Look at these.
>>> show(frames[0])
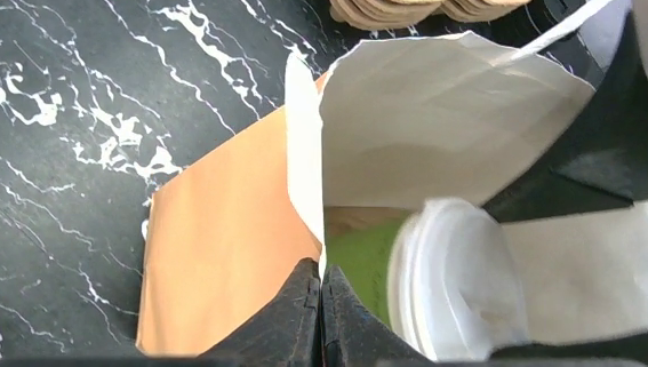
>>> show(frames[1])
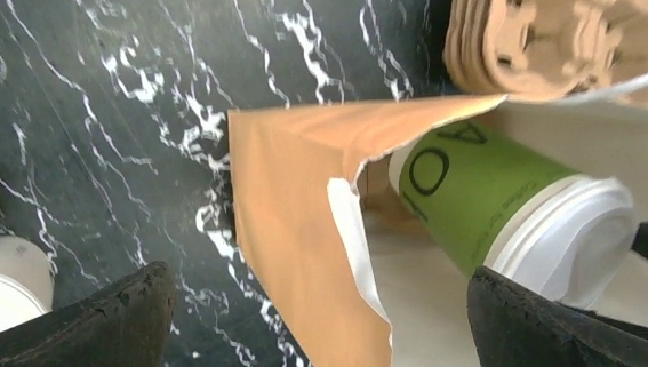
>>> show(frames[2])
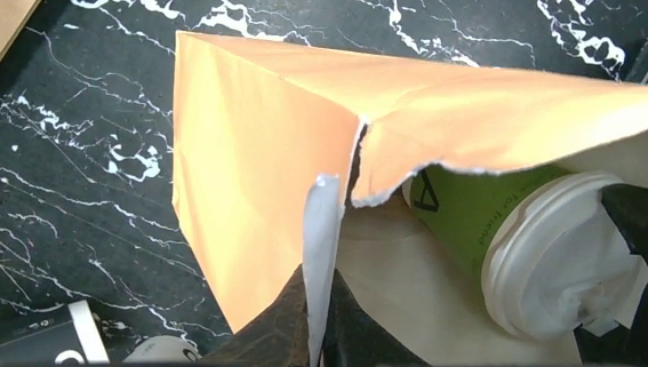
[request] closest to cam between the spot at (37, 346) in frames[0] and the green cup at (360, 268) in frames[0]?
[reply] the green cup at (360, 268) in frames[0]
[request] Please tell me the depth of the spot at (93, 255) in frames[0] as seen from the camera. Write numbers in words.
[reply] thirty-five centimetres
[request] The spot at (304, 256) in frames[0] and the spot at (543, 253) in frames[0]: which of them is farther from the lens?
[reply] the spot at (543, 253) in frames[0]
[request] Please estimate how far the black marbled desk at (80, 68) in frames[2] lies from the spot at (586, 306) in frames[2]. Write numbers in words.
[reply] thirty-seven centimetres
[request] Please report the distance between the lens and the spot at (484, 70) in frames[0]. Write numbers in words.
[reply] twenty-one centimetres
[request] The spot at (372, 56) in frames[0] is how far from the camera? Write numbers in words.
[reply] twenty-one centimetres
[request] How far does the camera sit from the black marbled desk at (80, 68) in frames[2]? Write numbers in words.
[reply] thirty-eight centimetres
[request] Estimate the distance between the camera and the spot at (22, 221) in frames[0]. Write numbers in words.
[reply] thirty-three centimetres
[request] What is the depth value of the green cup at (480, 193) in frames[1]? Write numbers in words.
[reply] twenty-four centimetres
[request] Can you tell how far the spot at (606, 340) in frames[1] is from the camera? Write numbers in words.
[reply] eight centimetres
